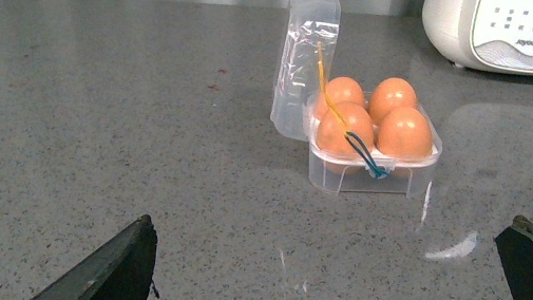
### How far must the arm move sideways so the gripper is aligned with the egg located at (394, 93)?
(1) 7.7 cm right
(2) 7.7 cm left
(1) 7.7 cm right

### how far forward along the approach axis is the egg located at (394, 93) relative to the finger tips
(1) 51.0 cm
(2) 108.6 cm
(3) 231.3 cm
(4) 24.0 cm
(4) 24.0 cm

